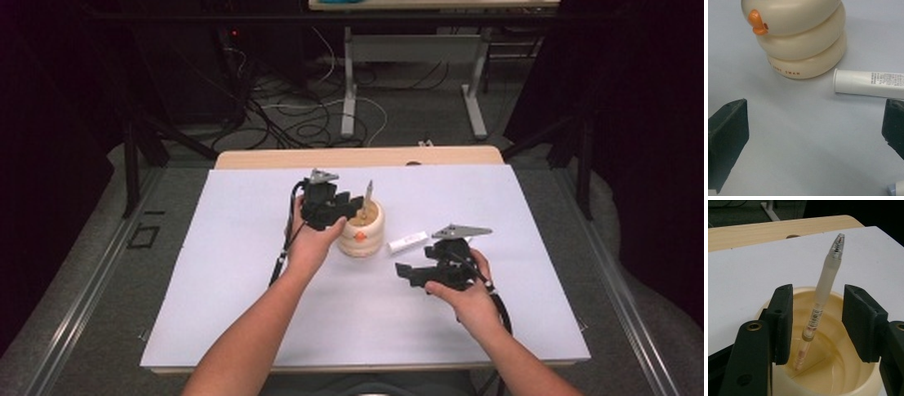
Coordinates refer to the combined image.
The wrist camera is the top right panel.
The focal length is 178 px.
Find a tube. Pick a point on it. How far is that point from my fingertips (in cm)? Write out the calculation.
Where the fingertips would meet: pixel (813, 107), depth: about 11.2 cm
Tube: pixel (883, 84), depth: about 16.5 cm
Forward = object depth - fingertip depth = 16.5 - 11.2 = 5.3 cm
Right of the fingertips: about 7.0 cm
Down from the fingertips: about -1.9 cm
Total distance = sqrt(forward^2 + right^2 + down^2) = sqrt(5.3^2 + 7.0^2 + (-1.9)^2) = 9.0 cm
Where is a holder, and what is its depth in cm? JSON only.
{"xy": [802, 37], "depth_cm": 16.5}
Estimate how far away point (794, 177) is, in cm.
16.0
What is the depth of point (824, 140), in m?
0.171
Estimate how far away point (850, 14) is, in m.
0.268
